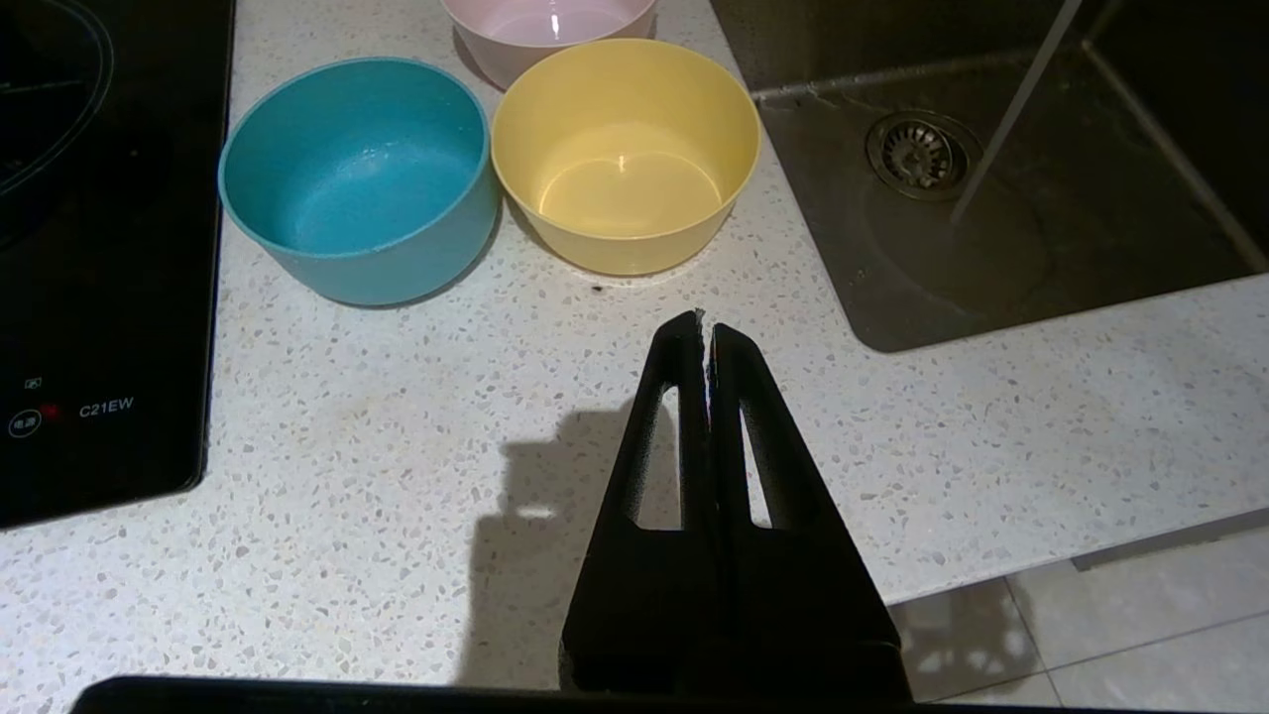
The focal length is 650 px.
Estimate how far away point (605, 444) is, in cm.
27.7
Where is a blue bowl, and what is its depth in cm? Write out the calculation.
Position in the image: (362, 178)
Opposite edges: (337, 63), (379, 307)
Size in the image = √((379 - 337)² + (307 - 63)²) = 248 px
Actual size ≈ 11.7 cm
Distance = focal length × actual size / size in the image = 650 × 11.7 / 248 = 30.7 cm
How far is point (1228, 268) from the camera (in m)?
0.320
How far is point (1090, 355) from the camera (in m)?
0.295
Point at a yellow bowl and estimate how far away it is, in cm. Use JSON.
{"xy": [625, 154], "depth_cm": 34.0}
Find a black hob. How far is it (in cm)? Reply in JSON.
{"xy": [100, 249], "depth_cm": 31.9}
